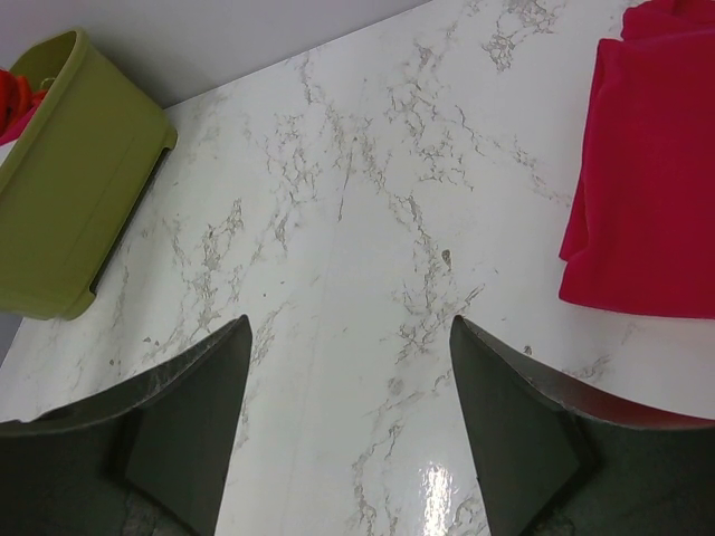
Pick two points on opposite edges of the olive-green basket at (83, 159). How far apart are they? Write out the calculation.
Physical size ≈ 35.0 cm
Opposite edges: (70, 319), (98, 52)
Size in the image = √((98 - 70)² + (319 - 52)²) = 268 px
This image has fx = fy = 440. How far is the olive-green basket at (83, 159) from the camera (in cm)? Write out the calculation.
Distance = focal length × physical size / size in the image = 440 × 35.0 / 268 = 57.5 cm
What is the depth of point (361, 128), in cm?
45.4
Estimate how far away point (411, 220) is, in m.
0.37
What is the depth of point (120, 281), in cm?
57.6
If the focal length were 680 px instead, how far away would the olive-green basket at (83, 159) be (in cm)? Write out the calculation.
Distance = focal length × physical size / size in the image = 680 × 35.0 / 268 = 88.8 cm
